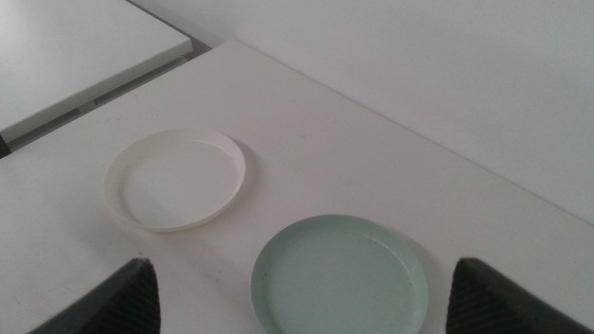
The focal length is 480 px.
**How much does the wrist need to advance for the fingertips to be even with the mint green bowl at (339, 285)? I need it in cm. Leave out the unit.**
35.2

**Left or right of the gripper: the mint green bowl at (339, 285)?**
right

